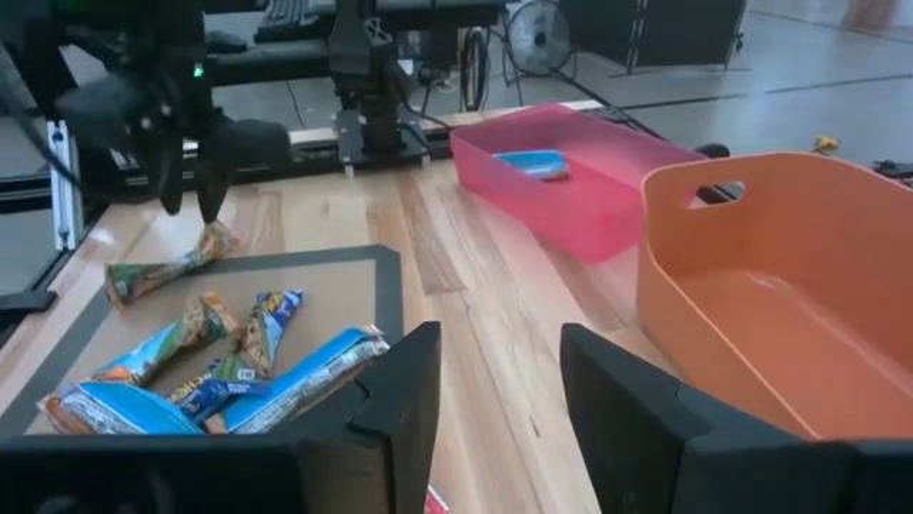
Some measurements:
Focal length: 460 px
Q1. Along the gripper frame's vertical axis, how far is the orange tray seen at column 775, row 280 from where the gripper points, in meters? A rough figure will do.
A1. down: 0.11

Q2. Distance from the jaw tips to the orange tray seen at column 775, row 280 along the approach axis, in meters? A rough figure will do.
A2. 0.29

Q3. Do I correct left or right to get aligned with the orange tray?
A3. right

